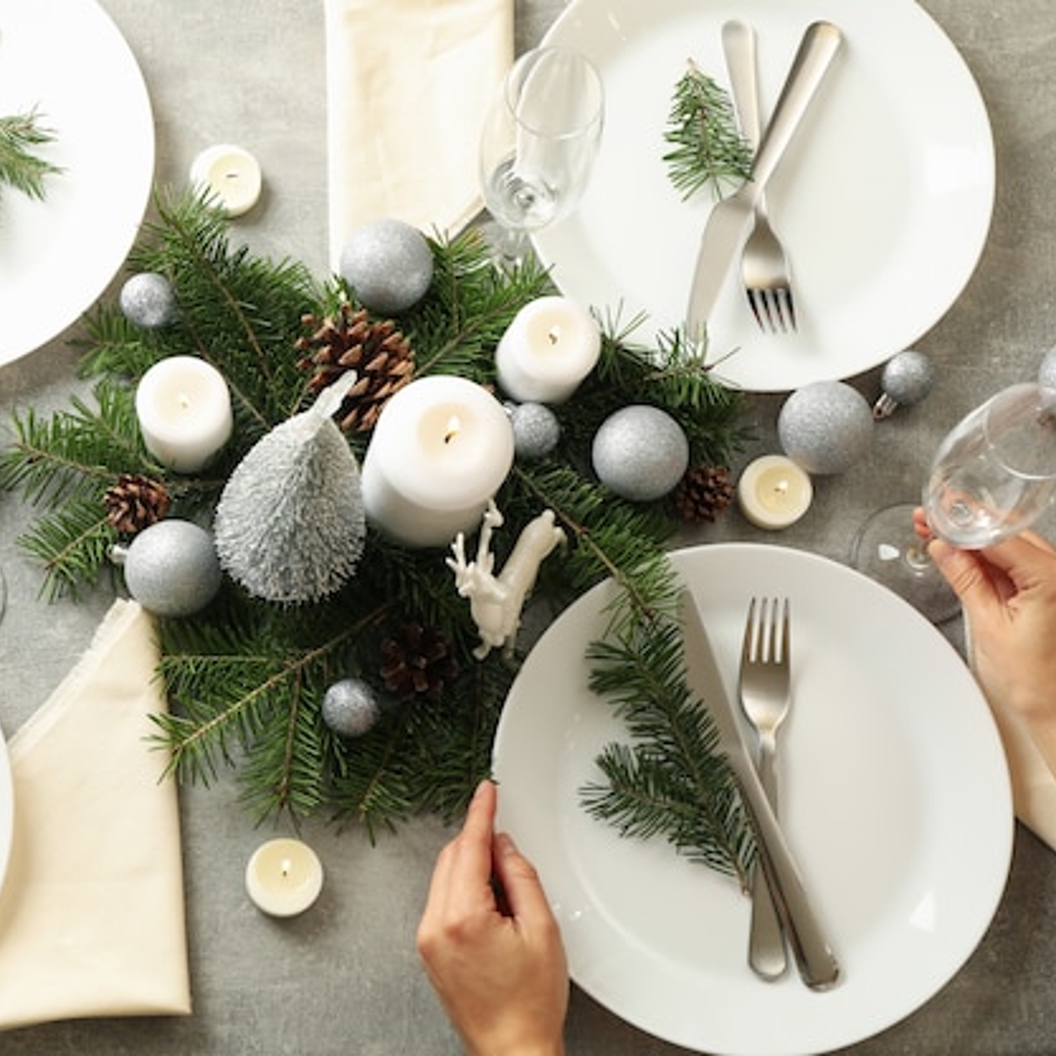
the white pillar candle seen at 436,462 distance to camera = 99 cm
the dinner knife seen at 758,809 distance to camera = 110 cm
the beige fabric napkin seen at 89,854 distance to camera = 109 cm
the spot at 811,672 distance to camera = 114 cm
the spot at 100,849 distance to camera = 109 cm
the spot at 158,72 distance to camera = 120 cm
